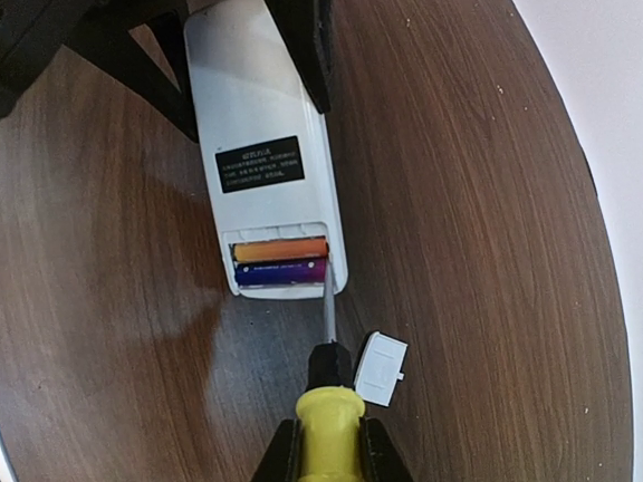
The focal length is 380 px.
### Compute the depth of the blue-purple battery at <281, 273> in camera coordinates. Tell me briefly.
Estimated at 15.8 centimetres.

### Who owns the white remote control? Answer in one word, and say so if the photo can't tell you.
Unknown

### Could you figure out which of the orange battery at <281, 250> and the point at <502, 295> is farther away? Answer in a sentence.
My answer is the point at <502, 295>.

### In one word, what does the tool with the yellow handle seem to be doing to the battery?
Prying

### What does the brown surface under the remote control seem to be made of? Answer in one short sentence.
It seems to be made of wood or a wood-look material.

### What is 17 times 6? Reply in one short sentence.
17 times 6 is 102.

